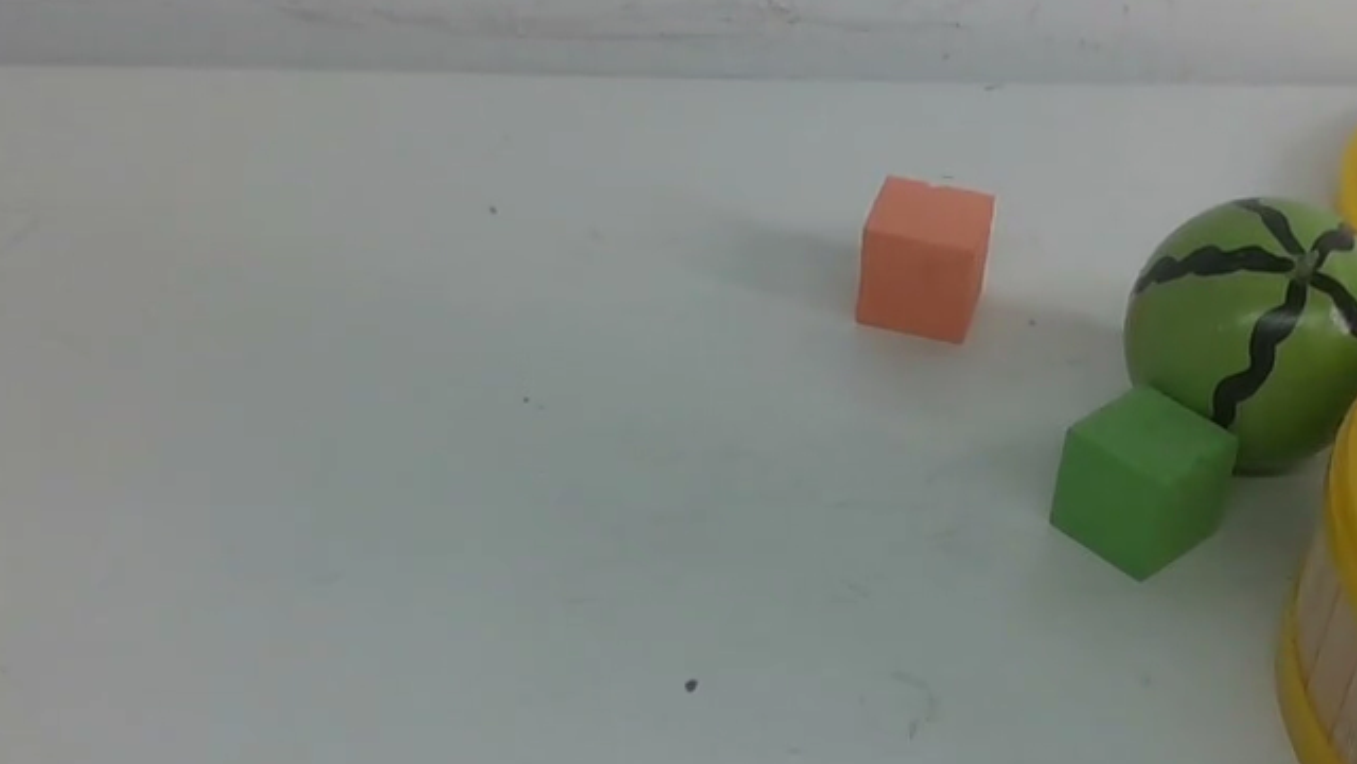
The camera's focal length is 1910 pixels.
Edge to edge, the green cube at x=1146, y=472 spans 5.0 cm.
